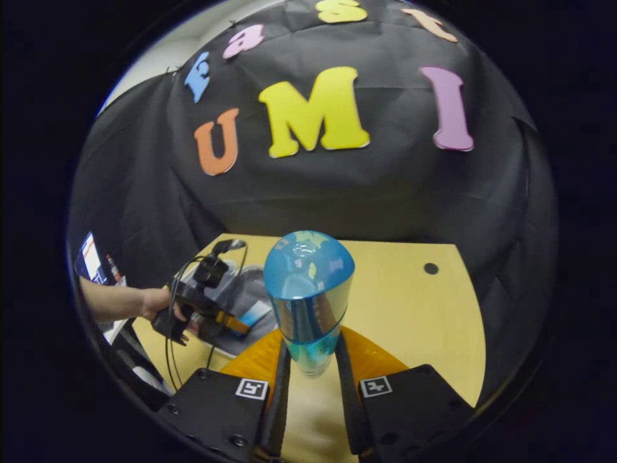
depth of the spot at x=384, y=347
That's 13.3 inches.
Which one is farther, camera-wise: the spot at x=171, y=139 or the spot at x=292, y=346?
the spot at x=171, y=139
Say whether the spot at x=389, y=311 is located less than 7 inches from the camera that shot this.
No.
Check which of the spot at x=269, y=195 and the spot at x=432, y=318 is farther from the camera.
The spot at x=269, y=195 is deeper.
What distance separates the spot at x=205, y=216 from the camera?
I'd say 40.8 inches.
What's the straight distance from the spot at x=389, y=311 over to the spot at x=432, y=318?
I get 4.5 inches.
